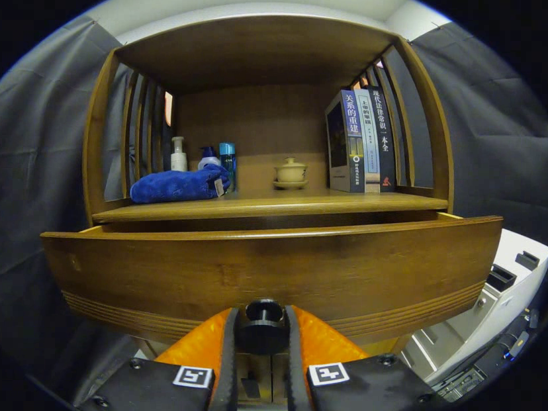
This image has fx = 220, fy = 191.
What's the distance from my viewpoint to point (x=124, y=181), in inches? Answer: Its depth is about 13.6 inches.
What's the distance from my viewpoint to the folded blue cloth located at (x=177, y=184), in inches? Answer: Its depth is about 13.9 inches.
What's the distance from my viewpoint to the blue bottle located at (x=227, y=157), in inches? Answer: Its depth is about 21.3 inches.
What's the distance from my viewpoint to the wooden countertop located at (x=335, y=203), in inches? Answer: Its depth is about 10.0 inches.
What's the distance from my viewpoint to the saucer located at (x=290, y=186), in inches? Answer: Its depth is about 20.6 inches.
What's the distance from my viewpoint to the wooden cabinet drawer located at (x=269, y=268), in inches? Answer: Its depth is about 5.9 inches.
